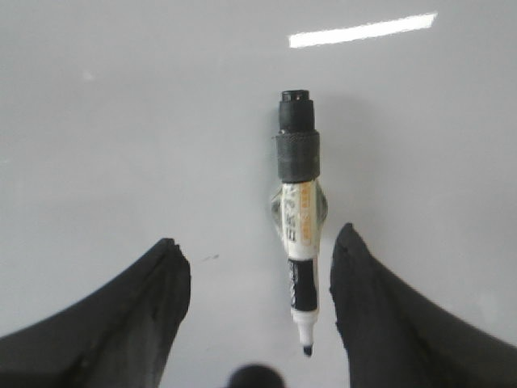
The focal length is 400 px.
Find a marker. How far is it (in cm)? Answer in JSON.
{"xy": [299, 206], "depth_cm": 18.8}
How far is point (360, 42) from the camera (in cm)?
18.7
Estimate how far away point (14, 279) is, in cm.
22.9
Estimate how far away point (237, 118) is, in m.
0.199
